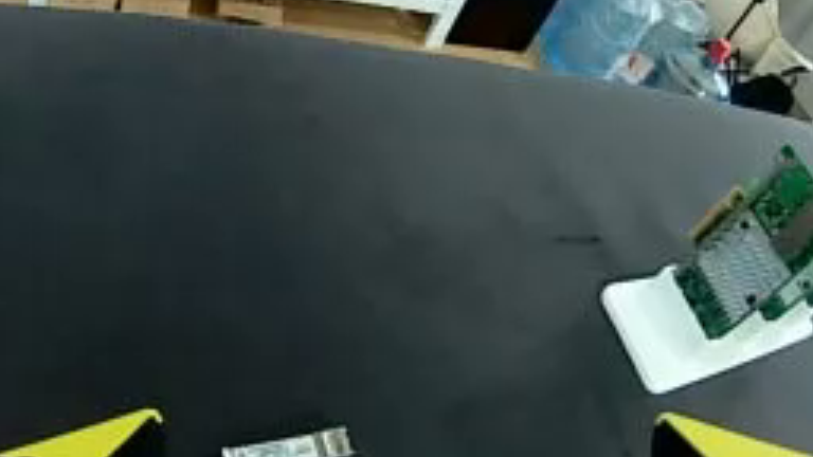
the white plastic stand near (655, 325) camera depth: 0.413 m
